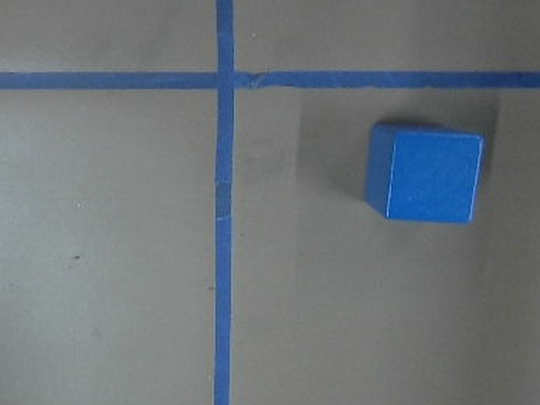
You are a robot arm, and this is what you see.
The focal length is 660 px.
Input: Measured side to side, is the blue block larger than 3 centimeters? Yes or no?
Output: Yes
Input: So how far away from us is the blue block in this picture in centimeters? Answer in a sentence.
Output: The camera is 36.2 centimeters from the blue block.
